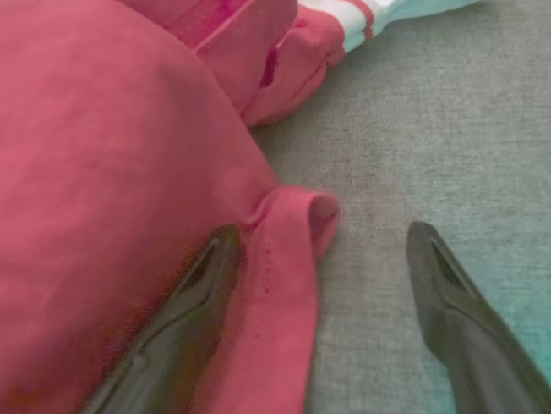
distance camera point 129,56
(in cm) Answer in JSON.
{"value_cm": 9}
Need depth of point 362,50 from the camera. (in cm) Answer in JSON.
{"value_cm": 15}
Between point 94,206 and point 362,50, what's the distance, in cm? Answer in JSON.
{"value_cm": 11}
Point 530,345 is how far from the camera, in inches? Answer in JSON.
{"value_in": 3}
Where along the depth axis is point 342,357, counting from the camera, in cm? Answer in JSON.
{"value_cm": 9}
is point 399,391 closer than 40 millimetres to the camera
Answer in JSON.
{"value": false}
